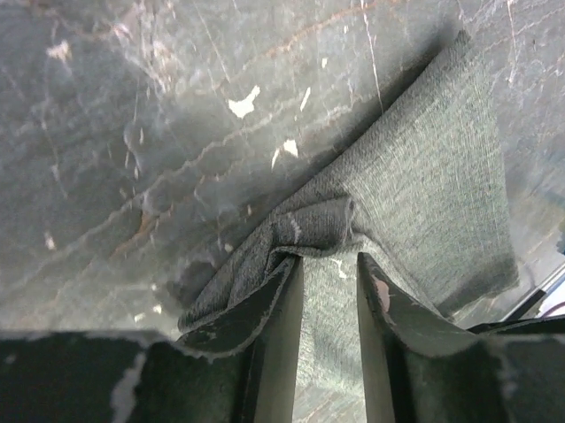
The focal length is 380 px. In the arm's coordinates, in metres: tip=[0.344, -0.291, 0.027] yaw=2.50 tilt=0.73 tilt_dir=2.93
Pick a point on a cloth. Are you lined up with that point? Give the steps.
Cloth: at (403, 202)
Spot straight below the gripper: (322, 255)
Error right in the image ≈ 0.053 m
Error up in the image ≈ 0.001 m
Image right, in the arm's axes = (cos(yaw), sin(yaw)) = (cos(2.50), sin(2.50)) = (-0.801, 0.598)
Image up, in the arm's axes = (-sin(yaw), cos(yaw)) = (-0.598, -0.801)
Move = error right × image right + error up × image up = 0.053 × (-0.801, 0.598) + 0.001 × (-0.598, -0.801) = (-0.043, 0.031) m
Target = tip + move = (0.344, -0.291) + (-0.043, 0.031) = (0.301, -0.260) m
Distance to move = √((-0.043)² + 0.031²) = 0.053 m
Lined up (within 0.02 m)? 0.053 ≥ 0.02, so no
